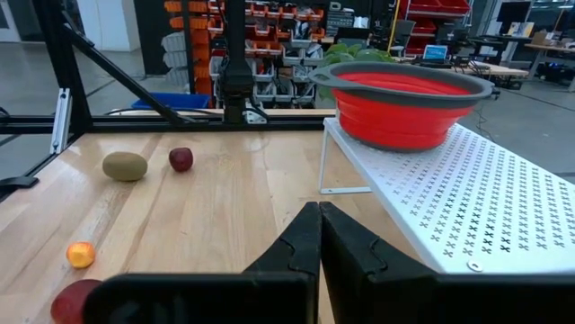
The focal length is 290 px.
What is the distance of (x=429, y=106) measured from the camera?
0.294m

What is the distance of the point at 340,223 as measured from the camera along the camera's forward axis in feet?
0.274

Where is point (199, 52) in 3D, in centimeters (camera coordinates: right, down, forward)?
(-81.5, -100.8, 262.3)

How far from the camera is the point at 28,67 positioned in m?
4.350

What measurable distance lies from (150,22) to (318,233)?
4.755 metres

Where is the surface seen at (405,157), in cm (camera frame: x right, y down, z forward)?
(14.1, -0.8, 34.7)

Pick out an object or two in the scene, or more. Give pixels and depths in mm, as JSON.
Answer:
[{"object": "red bowl", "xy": [404, 99], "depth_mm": 293}, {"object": "white perforated stand", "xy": [467, 207], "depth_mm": 259}]

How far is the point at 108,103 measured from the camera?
3274 mm

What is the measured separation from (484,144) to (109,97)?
4.004 m

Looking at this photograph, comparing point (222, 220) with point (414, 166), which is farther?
point (222, 220)

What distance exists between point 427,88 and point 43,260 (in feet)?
1.853

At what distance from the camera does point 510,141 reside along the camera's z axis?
124.22 inches

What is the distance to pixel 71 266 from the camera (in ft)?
1.136

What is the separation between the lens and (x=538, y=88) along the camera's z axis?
5443 mm

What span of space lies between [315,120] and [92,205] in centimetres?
56.3

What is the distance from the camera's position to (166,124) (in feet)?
2.373

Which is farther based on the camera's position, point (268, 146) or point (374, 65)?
point (268, 146)

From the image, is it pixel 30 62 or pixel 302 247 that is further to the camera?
pixel 30 62
